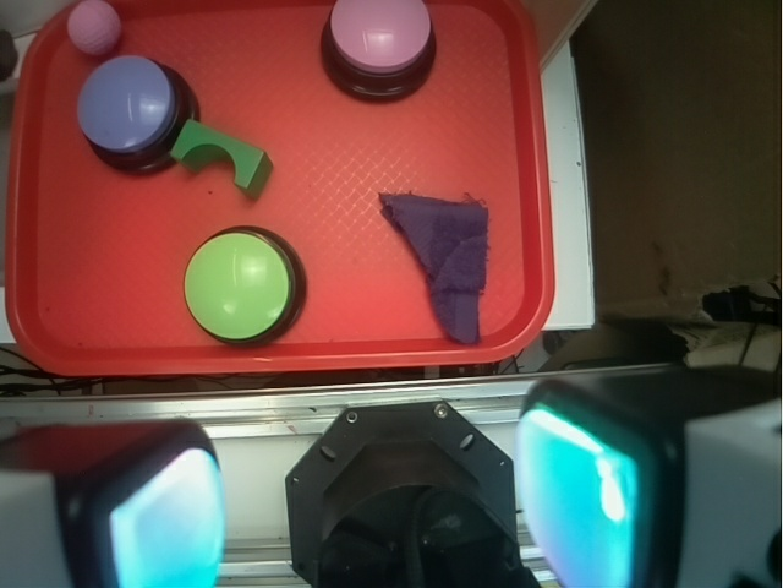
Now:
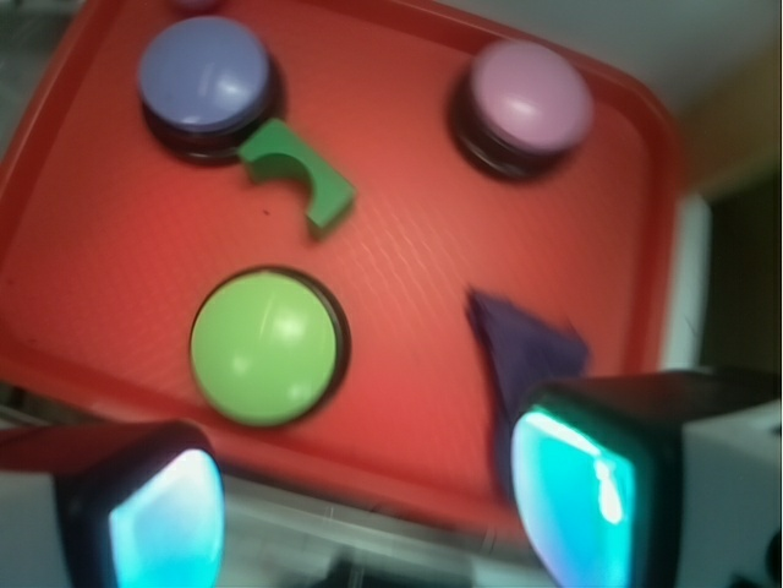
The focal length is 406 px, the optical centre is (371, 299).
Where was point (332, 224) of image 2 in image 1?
[257, 184]
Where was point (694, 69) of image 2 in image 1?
out of view
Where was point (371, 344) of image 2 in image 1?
[319, 262]
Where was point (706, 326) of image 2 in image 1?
[592, 161]
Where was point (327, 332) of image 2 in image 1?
[280, 263]
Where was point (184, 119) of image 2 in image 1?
[125, 144]
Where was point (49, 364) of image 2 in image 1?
[98, 354]
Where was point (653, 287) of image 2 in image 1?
[529, 144]
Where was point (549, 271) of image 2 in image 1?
[441, 161]
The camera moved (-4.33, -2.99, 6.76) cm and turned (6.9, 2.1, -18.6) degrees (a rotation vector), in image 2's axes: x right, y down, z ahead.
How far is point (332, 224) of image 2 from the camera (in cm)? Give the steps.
Same point in image 1: (257, 184)
Lens distortion: small
Corrected for the turn = (257, 184) rotated by (-6.9, -2.1, 18.6) degrees = (279, 202)
Disparity in x = 279 - 332 = -53 px
Pixels from centre = 279 - 371 = -92 px
Depth = (focal length · move right - pixels from centre · move ahead) / disparity = (406 · (-4.33) - (-92) · 6.76) / (-53) = (-1757.98 - (-621.92)) / (-53) = -1136.06 / (-53) = 21.4 cm
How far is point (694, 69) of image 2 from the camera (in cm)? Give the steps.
Same point in image 1: out of view, so can't triangulate
Estimated depth ≈ 23.9 cm
